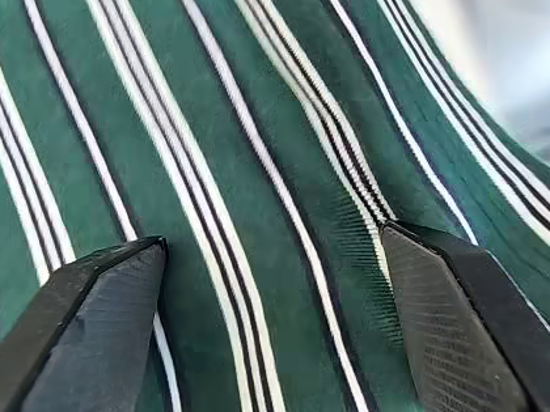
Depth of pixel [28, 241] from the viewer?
Maybe 0.106 m.
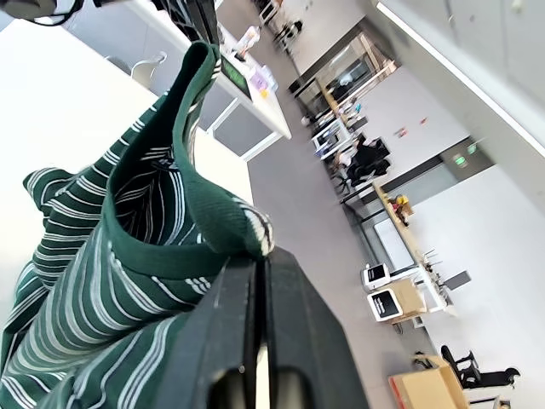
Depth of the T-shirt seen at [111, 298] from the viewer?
Maybe 0.124 m.
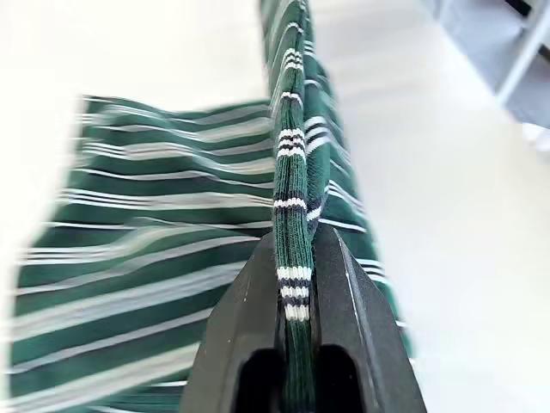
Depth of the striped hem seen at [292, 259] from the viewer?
Maybe 0.064 m.
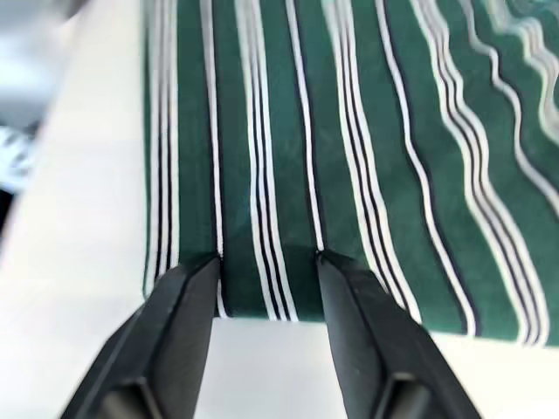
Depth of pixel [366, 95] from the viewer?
Maybe 0.120 m.
